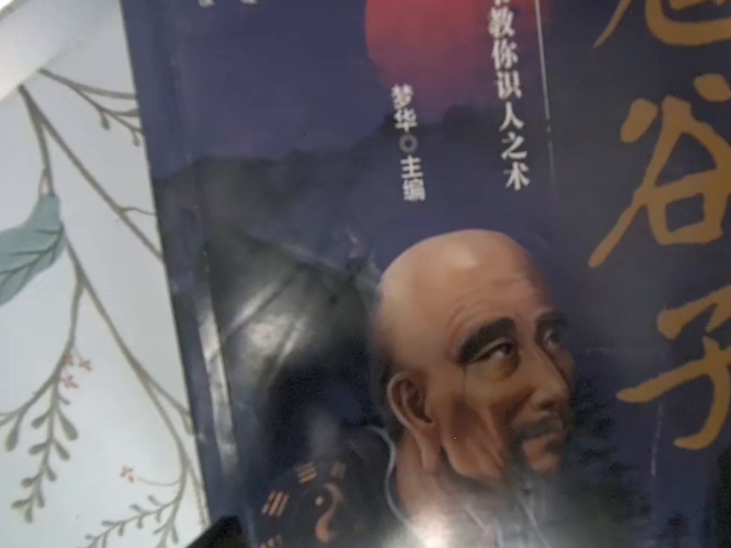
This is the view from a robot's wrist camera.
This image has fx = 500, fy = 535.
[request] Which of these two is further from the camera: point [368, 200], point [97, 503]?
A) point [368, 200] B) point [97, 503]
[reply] B) point [97, 503]
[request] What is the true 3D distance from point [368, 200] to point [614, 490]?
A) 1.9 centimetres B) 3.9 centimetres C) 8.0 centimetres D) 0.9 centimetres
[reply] C) 8.0 centimetres
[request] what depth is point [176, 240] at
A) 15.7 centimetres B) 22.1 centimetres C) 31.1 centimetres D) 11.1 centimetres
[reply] D) 11.1 centimetres
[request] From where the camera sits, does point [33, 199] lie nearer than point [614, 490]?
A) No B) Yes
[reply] A) No
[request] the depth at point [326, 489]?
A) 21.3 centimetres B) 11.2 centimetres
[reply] B) 11.2 centimetres
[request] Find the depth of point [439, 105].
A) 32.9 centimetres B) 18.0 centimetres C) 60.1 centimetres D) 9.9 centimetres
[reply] D) 9.9 centimetres
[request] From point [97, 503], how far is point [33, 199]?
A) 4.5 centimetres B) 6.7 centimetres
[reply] B) 6.7 centimetres
